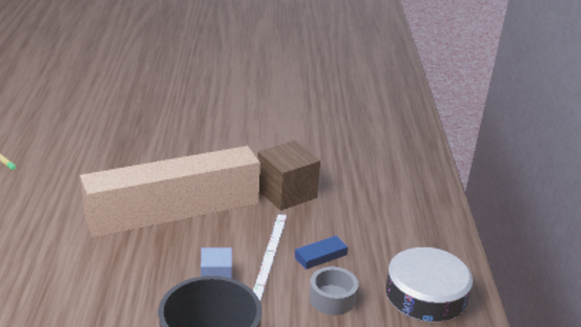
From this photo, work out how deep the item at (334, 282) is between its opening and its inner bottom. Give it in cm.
2.1
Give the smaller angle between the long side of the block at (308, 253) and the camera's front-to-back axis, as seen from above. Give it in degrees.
57
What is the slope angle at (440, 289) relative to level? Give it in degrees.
1
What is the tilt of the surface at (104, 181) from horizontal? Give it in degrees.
0
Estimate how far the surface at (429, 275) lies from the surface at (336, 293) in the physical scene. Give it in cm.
9.6
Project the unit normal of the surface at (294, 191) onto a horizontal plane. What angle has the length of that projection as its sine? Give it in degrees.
90
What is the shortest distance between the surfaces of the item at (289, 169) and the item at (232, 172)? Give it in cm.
1.0
